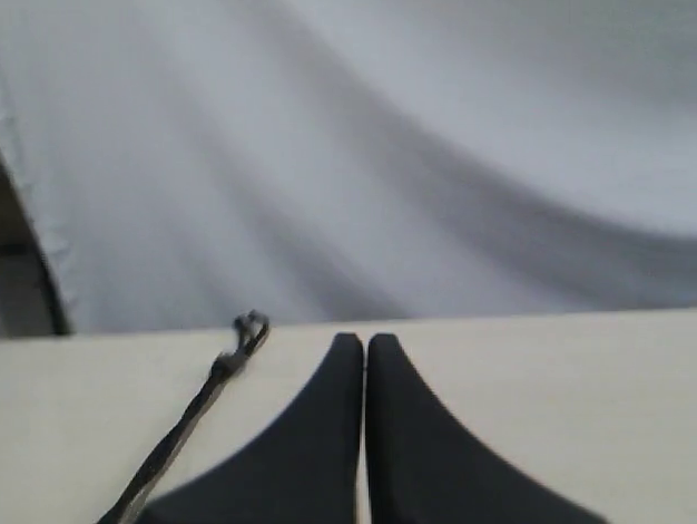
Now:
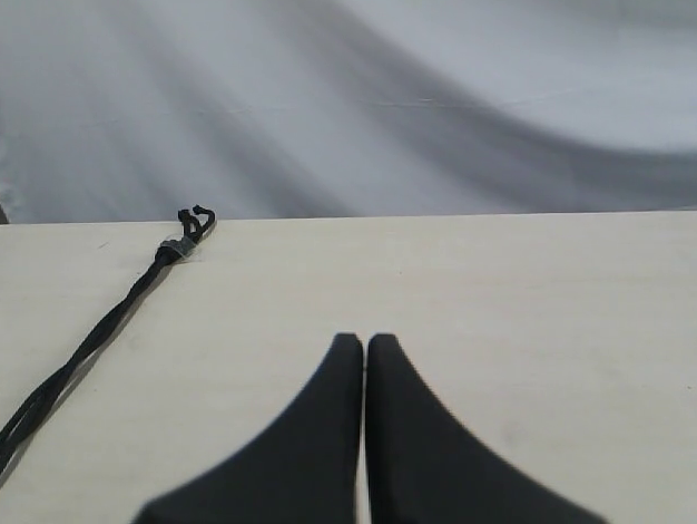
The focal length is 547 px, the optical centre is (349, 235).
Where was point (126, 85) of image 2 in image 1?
[187, 198]
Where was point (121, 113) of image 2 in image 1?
[182, 224]
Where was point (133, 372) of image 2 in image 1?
hidden
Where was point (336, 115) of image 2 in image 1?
[385, 218]
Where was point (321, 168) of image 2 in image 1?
[372, 270]
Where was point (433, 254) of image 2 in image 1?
[493, 367]
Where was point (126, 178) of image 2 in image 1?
[184, 285]
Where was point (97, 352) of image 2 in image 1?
[155, 479]
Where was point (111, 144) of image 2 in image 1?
[172, 253]
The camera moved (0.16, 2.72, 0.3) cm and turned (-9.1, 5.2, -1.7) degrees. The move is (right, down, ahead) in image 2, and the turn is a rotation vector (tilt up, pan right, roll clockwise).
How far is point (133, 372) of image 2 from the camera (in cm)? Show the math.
Same point in image 1: hidden, so can't triangulate
Depth ≈ 47.2 cm
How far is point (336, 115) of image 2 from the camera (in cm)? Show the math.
Same point in image 1: (385, 218)
Lens distortion: small
With the camera's turn undone = (385, 218) rotated by (9.1, -5.2, 1.7) degrees = (337, 130)
Parallax in y = 130 − 115 = 15 px
Pixels from centre = 130 − 235 = -105 px
Depth = (focal length × move down − pixels from centre × move ahead) / parallax = (547 × 2.72 − (-105) × 0.3) / 15 = (1487.84 − (-31.5)) / 15 = 1519.34 / 15 = 101.3 cm
